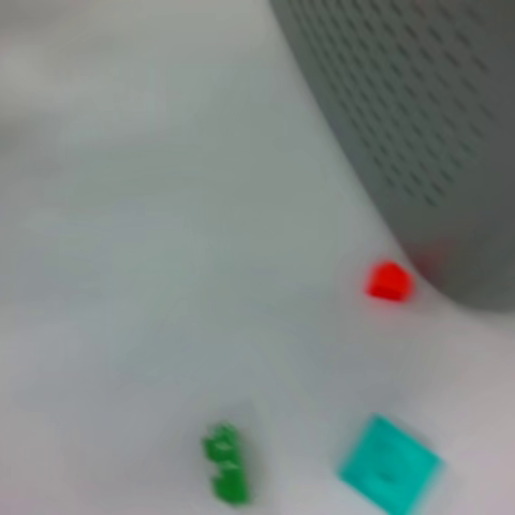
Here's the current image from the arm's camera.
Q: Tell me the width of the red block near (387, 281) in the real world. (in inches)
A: About 0.8 inches across.
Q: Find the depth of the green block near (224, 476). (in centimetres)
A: It's roughly 28.9 centimetres from the lens.
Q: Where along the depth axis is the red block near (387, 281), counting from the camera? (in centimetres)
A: Its depth is about 30.9 centimetres.
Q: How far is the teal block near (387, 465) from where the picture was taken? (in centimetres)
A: Looks like 28.7 centimetres.
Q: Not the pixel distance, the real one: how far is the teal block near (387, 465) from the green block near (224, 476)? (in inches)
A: Estimated: 2.8 inches.
